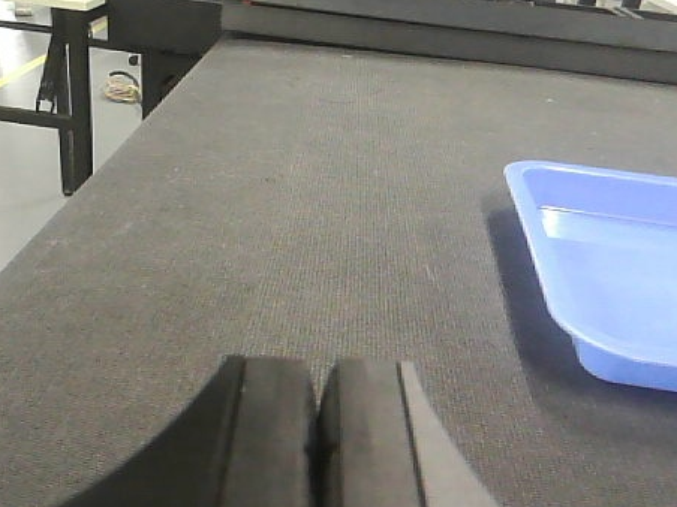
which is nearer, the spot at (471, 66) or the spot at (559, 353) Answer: The spot at (559, 353).
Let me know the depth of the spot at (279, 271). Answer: About 430 mm.
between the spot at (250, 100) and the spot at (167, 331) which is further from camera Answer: The spot at (250, 100).
